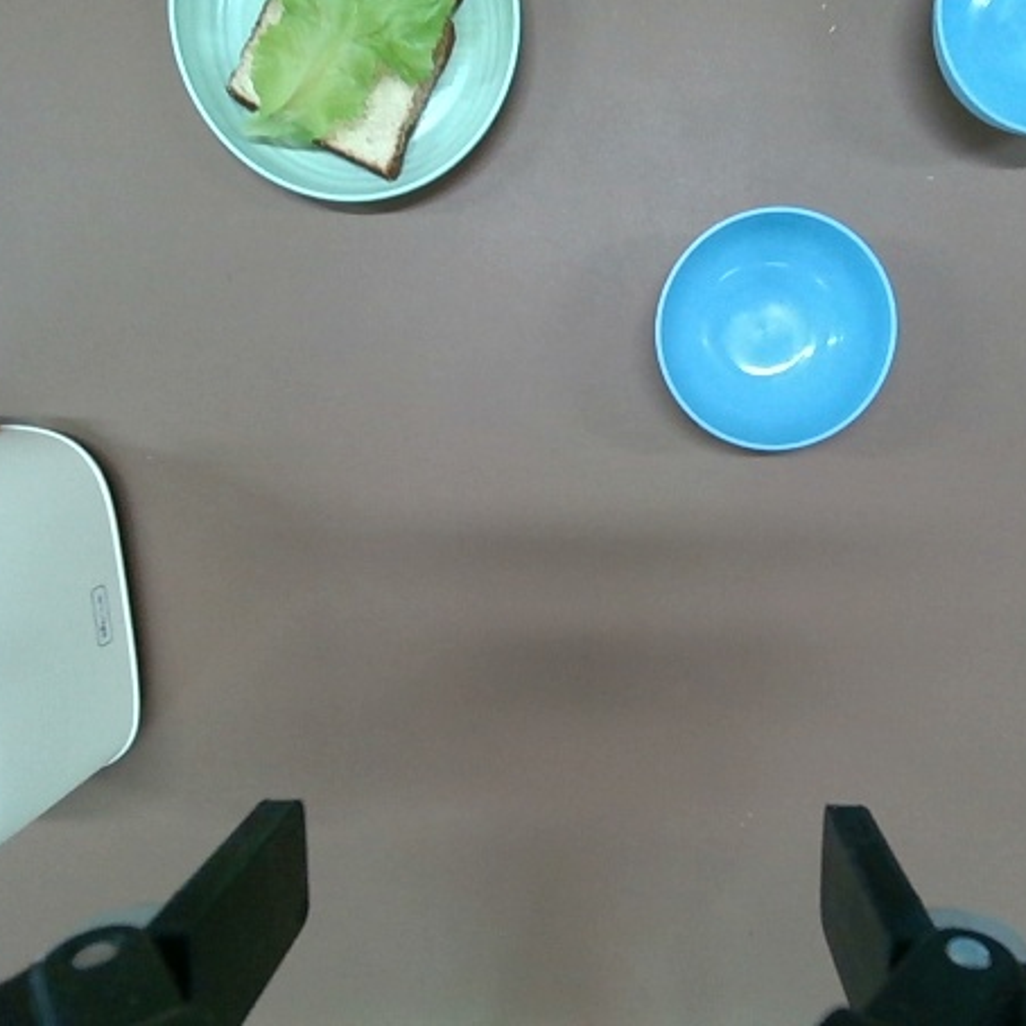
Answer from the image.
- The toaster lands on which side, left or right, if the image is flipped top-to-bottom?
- Left
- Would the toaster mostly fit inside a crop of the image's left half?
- Yes
